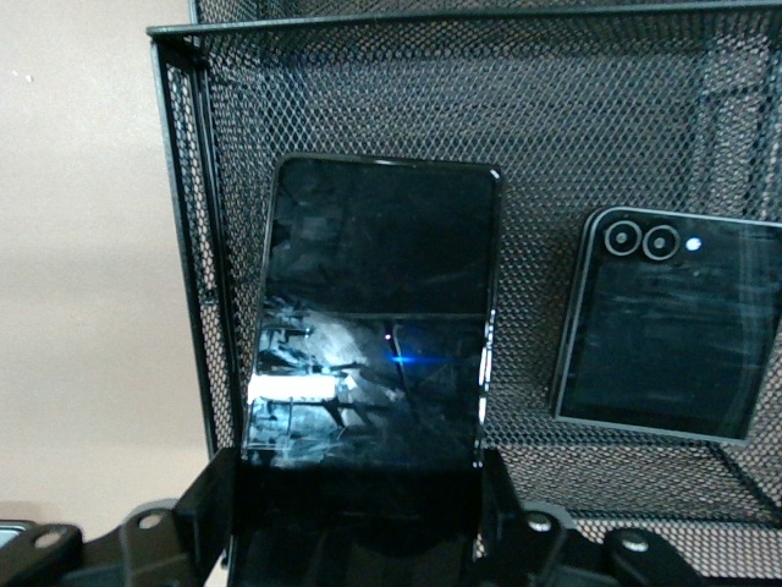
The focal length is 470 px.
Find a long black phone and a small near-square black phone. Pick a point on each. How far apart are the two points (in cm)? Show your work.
Long black phone: pixel (373, 317), depth ≈ 14.2 cm
Small near-square black phone: pixel (668, 329), depth ≈ 17.2 cm
Difference across the image ≈ 10.7 cm
Depth difference = 17.2 − 14.2 = 3.0 cm
Distance = √(difference across the image² + depth difference²) = √(10.7² + 3.0²) = 11.1 cm
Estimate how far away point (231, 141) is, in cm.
18.7
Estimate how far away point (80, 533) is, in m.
0.109
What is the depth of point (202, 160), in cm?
17.1
